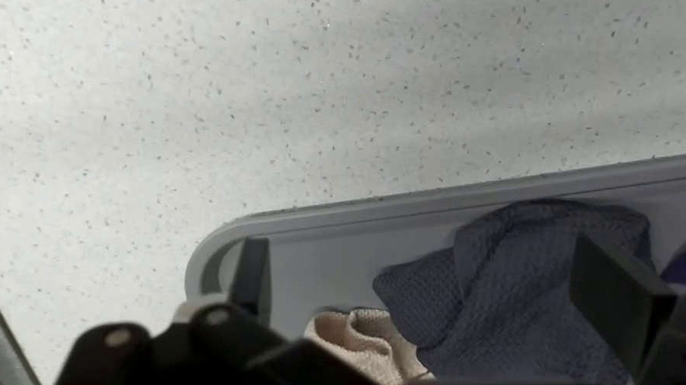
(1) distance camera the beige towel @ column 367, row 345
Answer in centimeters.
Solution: 38.0 centimeters.
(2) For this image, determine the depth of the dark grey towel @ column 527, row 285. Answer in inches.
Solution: 13.1 inches.
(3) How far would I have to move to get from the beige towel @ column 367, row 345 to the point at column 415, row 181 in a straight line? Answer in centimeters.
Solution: 11.6 centimeters.
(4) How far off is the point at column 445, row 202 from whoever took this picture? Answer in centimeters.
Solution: 35.6 centimeters.
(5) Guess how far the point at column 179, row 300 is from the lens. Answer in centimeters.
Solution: 40.0 centimeters.
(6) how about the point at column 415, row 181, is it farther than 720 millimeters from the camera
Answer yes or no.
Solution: No.
